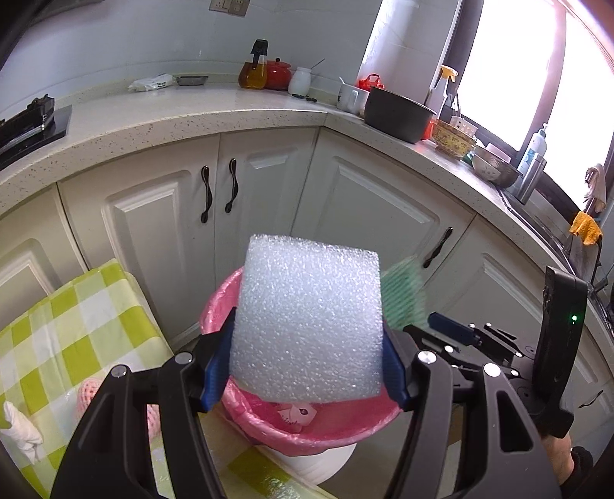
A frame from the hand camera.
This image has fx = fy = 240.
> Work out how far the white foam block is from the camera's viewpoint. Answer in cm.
In this image, the depth of the white foam block is roughly 9.5cm.
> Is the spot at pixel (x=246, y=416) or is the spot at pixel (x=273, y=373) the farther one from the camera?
Of the spot at pixel (x=246, y=416) and the spot at pixel (x=273, y=373), the one sitting further away is the spot at pixel (x=246, y=416).
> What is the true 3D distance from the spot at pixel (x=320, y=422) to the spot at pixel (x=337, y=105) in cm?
In the real scene, the spot at pixel (x=320, y=422) and the spot at pixel (x=337, y=105) are separated by 79.3cm, point to point.
